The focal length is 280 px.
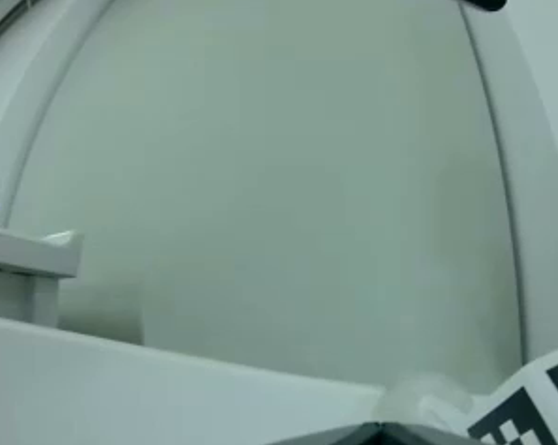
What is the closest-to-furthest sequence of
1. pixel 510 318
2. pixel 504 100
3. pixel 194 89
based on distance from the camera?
pixel 510 318
pixel 504 100
pixel 194 89

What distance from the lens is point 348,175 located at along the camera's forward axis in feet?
1.916

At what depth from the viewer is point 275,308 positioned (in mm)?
530

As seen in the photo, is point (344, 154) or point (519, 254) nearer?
point (519, 254)

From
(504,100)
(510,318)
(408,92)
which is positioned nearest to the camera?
(510,318)

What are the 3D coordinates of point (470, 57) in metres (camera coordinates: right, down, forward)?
(0.473, -0.489, 0.626)

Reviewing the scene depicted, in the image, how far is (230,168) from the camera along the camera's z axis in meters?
0.680

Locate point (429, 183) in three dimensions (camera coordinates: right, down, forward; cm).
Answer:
(29.7, -9.2, 52.7)

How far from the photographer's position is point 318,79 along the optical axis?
717mm

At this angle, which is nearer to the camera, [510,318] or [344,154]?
[510,318]

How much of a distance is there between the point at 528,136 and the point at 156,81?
1039 millimetres

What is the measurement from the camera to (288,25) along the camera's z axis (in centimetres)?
85.5

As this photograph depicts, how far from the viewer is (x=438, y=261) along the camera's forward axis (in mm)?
465

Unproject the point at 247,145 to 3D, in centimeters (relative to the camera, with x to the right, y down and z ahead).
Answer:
(-7.7, -17.7, 69.0)

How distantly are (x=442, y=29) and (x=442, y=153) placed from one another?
18.60 inches

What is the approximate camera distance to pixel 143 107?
0.893m

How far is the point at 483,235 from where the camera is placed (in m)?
0.454

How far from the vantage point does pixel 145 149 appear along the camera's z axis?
2.654ft

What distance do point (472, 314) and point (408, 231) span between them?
0.204m

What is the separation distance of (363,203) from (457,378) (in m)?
0.386

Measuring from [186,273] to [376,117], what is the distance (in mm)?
534

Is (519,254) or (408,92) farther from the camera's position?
(408,92)

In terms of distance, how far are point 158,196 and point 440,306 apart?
677mm
